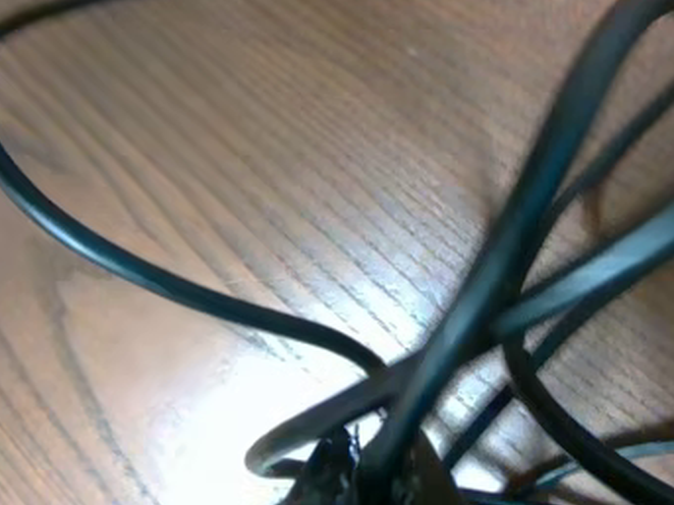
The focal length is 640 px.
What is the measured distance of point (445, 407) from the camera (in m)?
0.182

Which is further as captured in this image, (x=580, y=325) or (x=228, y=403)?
(x=228, y=403)

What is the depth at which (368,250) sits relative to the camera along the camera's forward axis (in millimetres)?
190

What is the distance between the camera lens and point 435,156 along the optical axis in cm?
18.2

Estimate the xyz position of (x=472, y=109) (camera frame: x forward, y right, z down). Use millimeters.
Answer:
(178, 38, -40)

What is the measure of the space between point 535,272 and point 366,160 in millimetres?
59

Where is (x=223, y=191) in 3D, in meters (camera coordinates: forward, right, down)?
(0.209, -0.037, -0.020)

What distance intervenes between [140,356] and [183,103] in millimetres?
88

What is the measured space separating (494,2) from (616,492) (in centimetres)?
13.5

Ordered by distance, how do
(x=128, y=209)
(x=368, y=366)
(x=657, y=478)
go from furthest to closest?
(x=128, y=209) > (x=368, y=366) > (x=657, y=478)

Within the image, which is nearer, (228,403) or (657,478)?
(657,478)

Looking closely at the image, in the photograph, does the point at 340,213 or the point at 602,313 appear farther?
the point at 340,213

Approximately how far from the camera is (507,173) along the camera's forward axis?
0.174m

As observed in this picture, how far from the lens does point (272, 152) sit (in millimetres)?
202

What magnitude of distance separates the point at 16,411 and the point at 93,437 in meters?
0.037

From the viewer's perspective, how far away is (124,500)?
0.740ft

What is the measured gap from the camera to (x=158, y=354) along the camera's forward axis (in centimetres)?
21.9

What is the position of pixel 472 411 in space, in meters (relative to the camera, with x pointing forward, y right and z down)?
(0.179, 0.038, 0.045)

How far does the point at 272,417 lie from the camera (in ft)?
0.666

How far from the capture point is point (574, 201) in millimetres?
168

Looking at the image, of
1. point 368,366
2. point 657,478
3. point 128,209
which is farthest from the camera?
point 128,209

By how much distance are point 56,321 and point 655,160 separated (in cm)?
20.5

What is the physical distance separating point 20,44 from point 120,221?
0.081 meters
